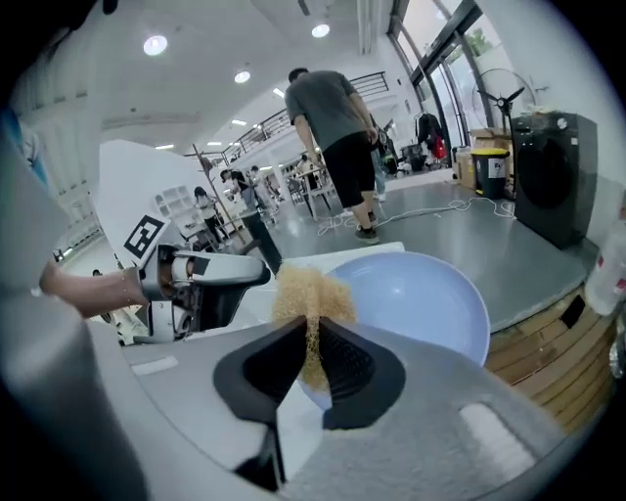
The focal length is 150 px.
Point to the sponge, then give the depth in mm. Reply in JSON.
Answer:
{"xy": [311, 294], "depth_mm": 105}

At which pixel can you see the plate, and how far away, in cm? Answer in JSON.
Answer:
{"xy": [421, 294], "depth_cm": 17.3}

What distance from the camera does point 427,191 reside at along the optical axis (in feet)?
5.739

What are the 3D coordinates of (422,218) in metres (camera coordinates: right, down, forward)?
(1.086, -0.267, 1.254)

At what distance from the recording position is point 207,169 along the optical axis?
1559 mm

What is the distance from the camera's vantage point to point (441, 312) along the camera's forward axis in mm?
135

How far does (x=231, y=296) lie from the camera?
0.167 metres

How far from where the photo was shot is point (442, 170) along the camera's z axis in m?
2.348

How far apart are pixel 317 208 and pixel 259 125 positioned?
5.594 meters

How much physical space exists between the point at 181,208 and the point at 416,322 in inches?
176.37

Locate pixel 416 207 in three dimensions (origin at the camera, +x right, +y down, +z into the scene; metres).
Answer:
(1.196, -0.435, 1.470)

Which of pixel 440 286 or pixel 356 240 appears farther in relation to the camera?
pixel 356 240

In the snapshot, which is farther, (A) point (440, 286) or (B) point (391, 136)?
(B) point (391, 136)

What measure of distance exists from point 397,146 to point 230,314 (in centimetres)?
586.2

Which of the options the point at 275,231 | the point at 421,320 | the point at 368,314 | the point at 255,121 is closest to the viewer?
the point at 421,320

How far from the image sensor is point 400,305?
185mm

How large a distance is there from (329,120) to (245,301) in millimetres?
1091

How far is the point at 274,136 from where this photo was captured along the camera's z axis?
16.578ft

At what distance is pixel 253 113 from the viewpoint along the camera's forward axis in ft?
15.575
